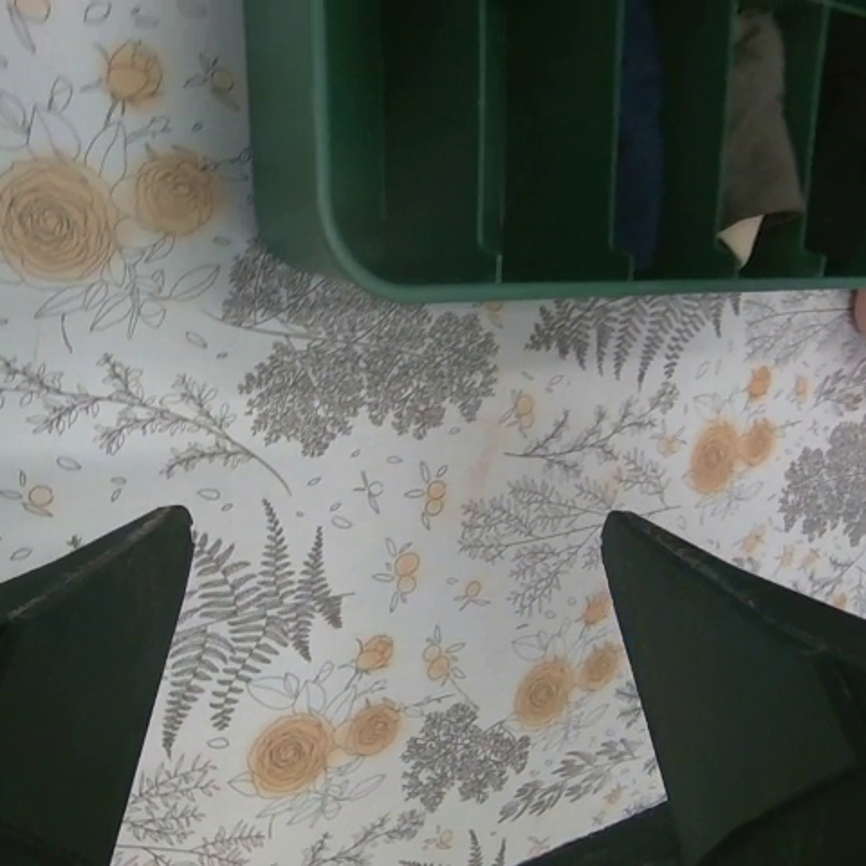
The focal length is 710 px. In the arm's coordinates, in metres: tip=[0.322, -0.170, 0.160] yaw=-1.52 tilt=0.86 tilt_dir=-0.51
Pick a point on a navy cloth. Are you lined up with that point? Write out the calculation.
Navy cloth: pixel (639, 134)
Where the gripper would land if lowered vertically: (205, 430)
Error right in the image ≈ 0.161 m
Error up in the image ≈ 0.115 m
Image right, in the arm's axes = (cos(yaw), sin(yaw)) = (cos(-1.52), sin(-1.52)) = (0.051, -0.999)
Image up, in the arm's axes = (-sin(yaw), cos(yaw)) = (0.999, 0.051)
Move = error right × image right + error up × image up = 0.161 × (0.051, -0.999) + 0.115 × (0.999, 0.051) = (0.123, -0.155) m
Goal = tip + move = (0.322, -0.170) + (0.123, -0.155) = (0.445, -0.325) m
Distance to move = √(0.123² + (-0.155)²) = 0.198 m
Lined up (within 0.02 m)? 0.198 ≥ 0.02, so no
